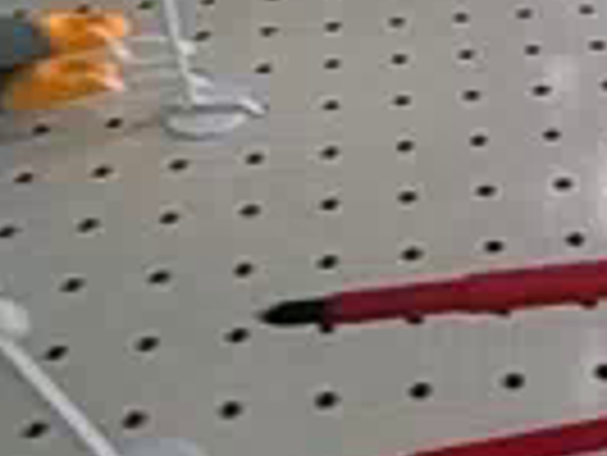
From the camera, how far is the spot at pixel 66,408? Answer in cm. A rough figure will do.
32 cm

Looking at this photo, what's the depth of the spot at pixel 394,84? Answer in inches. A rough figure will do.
17 in

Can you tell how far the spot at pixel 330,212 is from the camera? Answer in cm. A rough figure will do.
37 cm

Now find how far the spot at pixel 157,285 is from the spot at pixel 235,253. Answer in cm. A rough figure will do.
3 cm

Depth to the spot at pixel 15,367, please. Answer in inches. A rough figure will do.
13 in

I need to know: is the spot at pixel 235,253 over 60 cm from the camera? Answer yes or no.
no

